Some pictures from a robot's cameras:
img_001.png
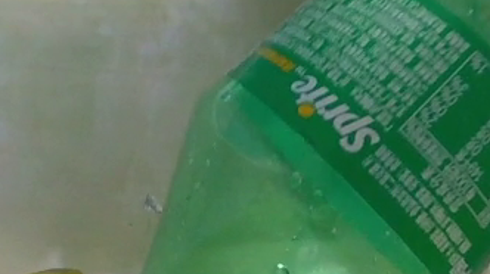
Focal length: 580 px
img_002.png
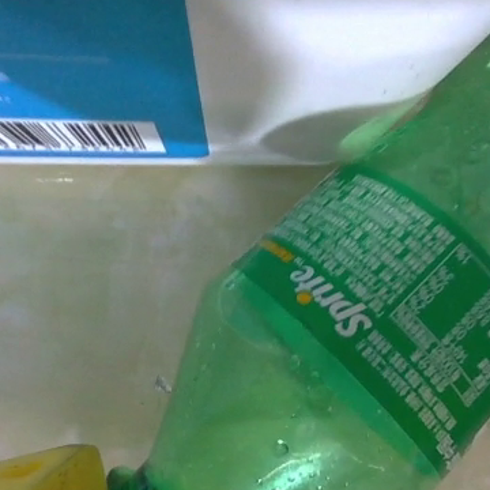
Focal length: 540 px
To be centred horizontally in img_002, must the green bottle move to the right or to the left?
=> Left.
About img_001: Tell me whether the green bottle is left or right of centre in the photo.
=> Right.
